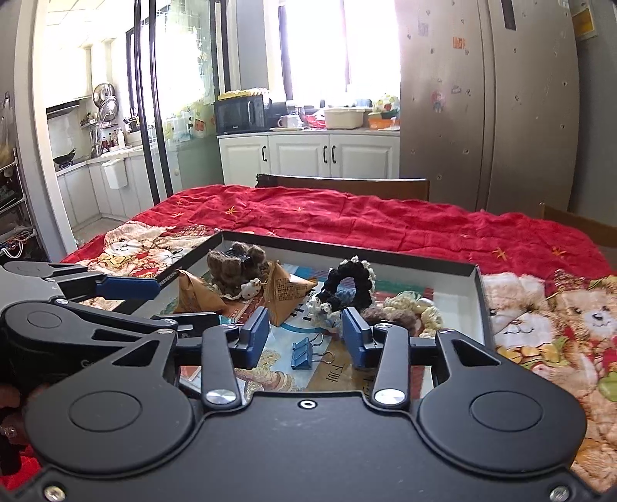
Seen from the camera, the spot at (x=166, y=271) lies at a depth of 1.0ft.
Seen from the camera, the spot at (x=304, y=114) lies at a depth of 6.3ft.
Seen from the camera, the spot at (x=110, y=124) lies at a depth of 9.6ft.
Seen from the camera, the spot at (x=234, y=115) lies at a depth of 6.3ft.
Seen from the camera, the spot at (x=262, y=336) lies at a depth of 0.4ft.
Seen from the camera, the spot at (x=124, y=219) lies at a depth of 9.1ft.
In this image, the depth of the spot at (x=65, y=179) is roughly 8.3ft.
